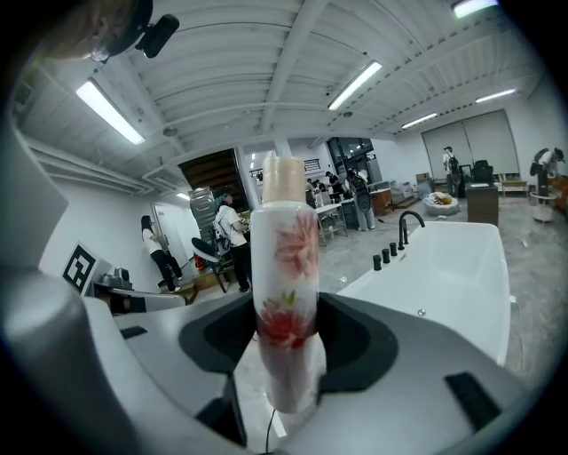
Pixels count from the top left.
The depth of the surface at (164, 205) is 3.4 metres.
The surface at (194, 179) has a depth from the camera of 2.9 metres.
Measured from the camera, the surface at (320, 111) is 2.4 metres away.
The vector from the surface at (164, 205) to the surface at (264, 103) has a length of 4.3 metres.
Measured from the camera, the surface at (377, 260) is 0.7 metres away.
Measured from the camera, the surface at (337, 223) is 3.5 metres away.
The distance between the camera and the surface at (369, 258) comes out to 1.8 metres.
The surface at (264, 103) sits 1.6 metres from the camera.
